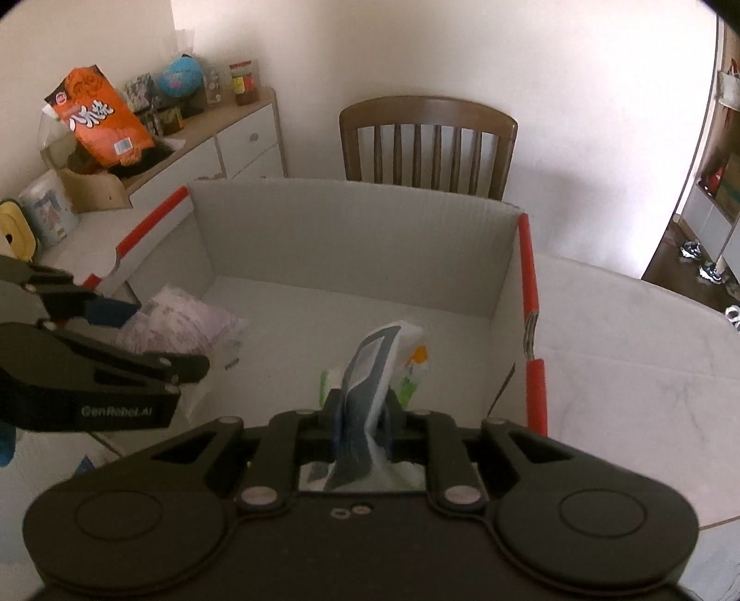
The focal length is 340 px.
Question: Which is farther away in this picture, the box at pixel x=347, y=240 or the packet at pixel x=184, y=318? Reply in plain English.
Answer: the box

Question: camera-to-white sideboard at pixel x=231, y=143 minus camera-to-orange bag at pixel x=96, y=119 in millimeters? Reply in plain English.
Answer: It's 341 millimetres farther away.

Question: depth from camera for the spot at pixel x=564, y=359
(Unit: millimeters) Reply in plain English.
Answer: The spot at pixel x=564, y=359 sits about 249 millimetres away.

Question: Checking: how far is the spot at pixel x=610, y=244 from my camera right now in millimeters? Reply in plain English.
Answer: About 898 millimetres from the camera.

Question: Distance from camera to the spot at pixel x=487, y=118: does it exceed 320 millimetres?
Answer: yes

